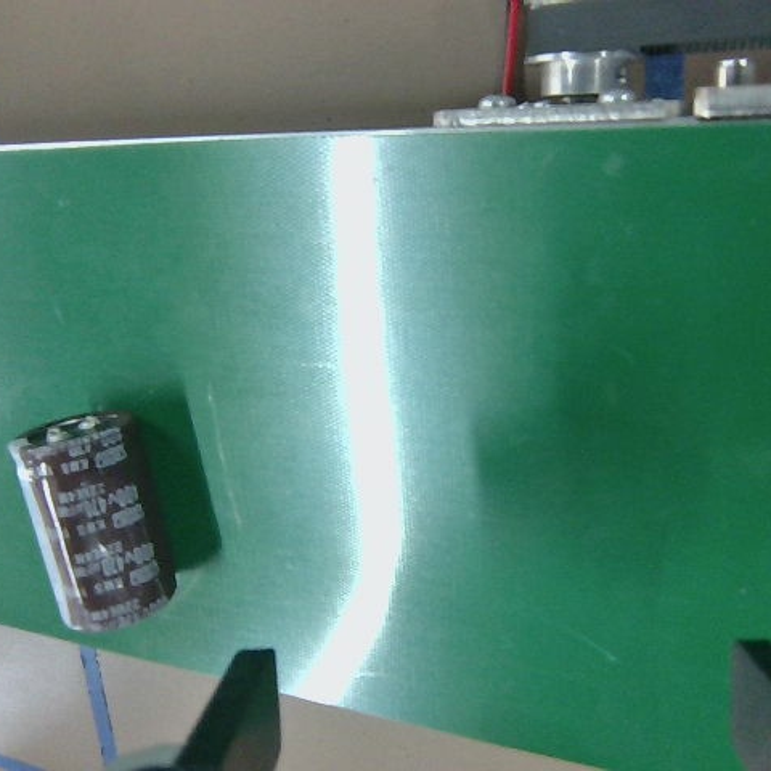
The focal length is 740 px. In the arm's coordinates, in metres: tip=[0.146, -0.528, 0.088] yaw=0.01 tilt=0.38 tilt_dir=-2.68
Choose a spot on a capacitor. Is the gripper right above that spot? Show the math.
Capacitor: at (84, 477)
Spot straight below the gripper: (523, 609)
Offset right in the picture ≈ -0.110 m
Offset up in the picture ≈ 0.029 m
Picture right, in the arm's axes = (cos(yaw), sin(yaw)) = (cos(0.01), sin(0.01)) = (1.000, 0.010)
Picture up, in the arm's axes = (-sin(yaw), cos(yaw)) = (-0.010, 1.000)
Move = offset right · picture right + offset up · picture up = -0.110 · (1.000, 0.010) + 0.029 · (-0.010, 1.000) = (-0.110, 0.028) m
Goal = tip + move = (0.146, -0.528) + (-0.110, 0.028) = (0.036, -0.500) m
Distance to move = √((-0.110)² + 0.028²) = 0.114 m
Lined up (within 0.02 m)? 0.114 ≥ 0.02, so no
